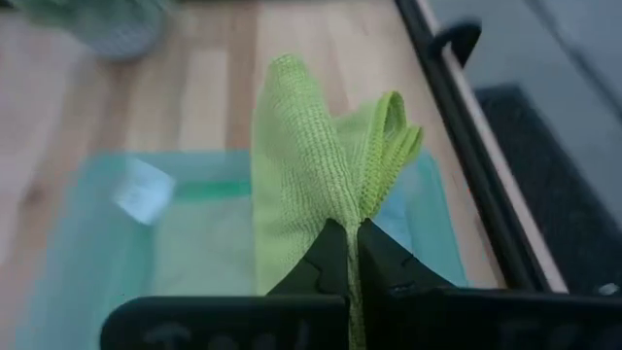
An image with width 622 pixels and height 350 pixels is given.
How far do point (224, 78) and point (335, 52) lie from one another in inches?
5.35

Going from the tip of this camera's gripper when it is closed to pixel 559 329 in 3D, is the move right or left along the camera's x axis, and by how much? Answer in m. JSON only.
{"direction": "right", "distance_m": 0.017}

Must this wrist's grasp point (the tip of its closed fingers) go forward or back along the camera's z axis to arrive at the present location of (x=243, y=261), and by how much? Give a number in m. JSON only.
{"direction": "forward", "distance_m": 0.105}

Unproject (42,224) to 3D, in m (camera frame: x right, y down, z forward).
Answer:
(-0.230, 0.041, 0.266)

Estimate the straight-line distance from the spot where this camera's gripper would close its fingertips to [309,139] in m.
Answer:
0.035

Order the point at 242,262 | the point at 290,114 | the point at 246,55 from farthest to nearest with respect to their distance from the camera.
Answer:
1. the point at 246,55
2. the point at 242,262
3. the point at 290,114

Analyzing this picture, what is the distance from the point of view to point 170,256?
0.220 metres

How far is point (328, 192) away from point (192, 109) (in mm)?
273

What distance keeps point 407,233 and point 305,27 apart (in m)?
0.290

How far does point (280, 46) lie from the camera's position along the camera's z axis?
1.262 ft

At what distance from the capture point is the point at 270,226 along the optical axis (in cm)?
13.3

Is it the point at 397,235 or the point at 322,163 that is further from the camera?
the point at 397,235

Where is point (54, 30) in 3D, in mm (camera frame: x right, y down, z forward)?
(-321, -182, 391)

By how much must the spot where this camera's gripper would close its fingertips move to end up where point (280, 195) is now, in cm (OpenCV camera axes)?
(-2.3, -1.0, 2.2)

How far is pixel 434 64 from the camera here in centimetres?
35.5

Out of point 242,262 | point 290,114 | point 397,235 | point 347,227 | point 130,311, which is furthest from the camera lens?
point 397,235

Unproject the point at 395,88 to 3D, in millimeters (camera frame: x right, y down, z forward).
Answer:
(93, -98, 352)

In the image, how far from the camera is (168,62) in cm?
36.6

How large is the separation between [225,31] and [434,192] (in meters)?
0.316

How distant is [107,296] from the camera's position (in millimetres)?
239

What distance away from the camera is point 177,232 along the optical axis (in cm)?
22.8

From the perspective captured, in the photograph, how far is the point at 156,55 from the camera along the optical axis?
1.221 feet

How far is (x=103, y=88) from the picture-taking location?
34.4 centimetres

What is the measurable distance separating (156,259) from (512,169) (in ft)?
1.062

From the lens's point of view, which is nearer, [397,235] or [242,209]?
[242,209]

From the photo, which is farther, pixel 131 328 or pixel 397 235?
pixel 397 235

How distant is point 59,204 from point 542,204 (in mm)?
440
